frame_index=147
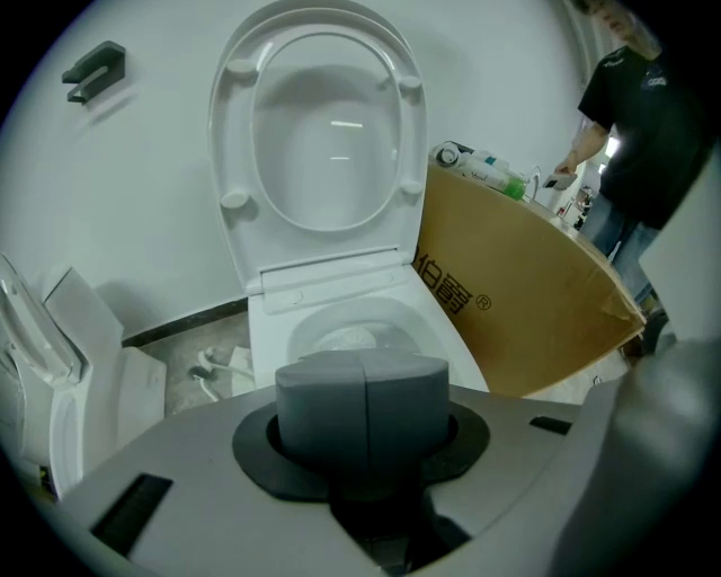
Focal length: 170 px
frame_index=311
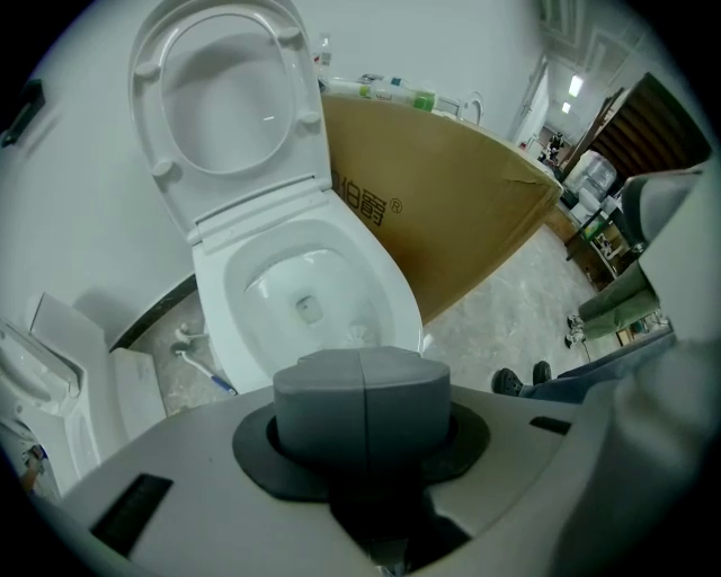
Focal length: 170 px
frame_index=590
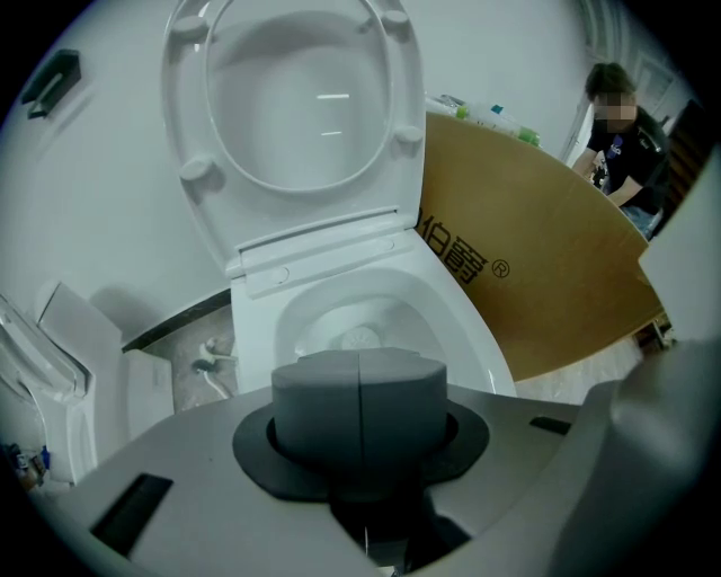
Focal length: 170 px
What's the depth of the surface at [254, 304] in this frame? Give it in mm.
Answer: 238 mm.
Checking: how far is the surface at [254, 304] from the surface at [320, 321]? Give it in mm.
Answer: 149 mm.
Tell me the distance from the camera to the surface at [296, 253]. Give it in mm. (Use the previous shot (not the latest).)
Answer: 444 mm.
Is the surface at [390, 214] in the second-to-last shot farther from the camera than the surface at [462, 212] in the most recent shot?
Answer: Yes.
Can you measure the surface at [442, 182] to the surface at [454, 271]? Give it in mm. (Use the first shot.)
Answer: 197 mm.
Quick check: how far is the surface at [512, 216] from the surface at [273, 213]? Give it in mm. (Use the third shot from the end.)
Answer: 391 mm.
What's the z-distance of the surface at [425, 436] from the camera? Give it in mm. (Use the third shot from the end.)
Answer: 49 mm.
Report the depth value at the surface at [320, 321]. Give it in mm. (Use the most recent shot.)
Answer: 356 mm.
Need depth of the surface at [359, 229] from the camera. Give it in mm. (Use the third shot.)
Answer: 294 mm.
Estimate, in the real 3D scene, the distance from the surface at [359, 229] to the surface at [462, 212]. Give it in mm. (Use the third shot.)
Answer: 194 mm.
